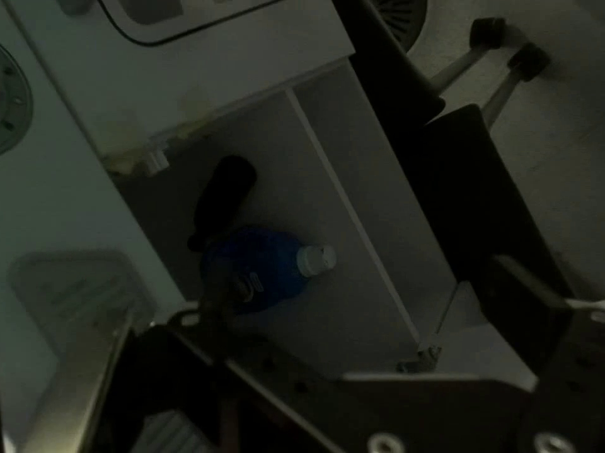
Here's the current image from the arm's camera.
Depth to the point at <585, 67>, please. Answer in a sentence. -> The depth is 81.6 centimeters.
Looking at this photo, what's the depth of the point at <568, 160>? Answer in a sentence. -> The depth is 89.1 centimeters.
Depth of the point at <384, 155> minus depth of the blue bottle @ <271, 267>? Tell me briefly. -> Around 6.3 centimeters deeper.
Depth difference? the point at <572, 91> vs. the black bottle @ <223, 196>. Tell me briefly. -> Around 43.5 centimeters deeper.
Please tell me the depth of the point at <150, 85> as seen from the camera. Tell me briefly. -> Approximately 23.0 centimeters.
From the camera, how far is the point at <62, 189>? Tell me briefly. -> Looks like 17.6 centimeters.
What is the direct line distance between the black bottle @ <223, 196> and the blue bottle @ <271, 267>? Tell me briefly. -> Somewhere around 7.7 centimeters.
How far is the point at <353, 329> from me, looking through this camera? Answer in a sentence. -> The point at <353, 329> sits about 40.1 centimeters away.
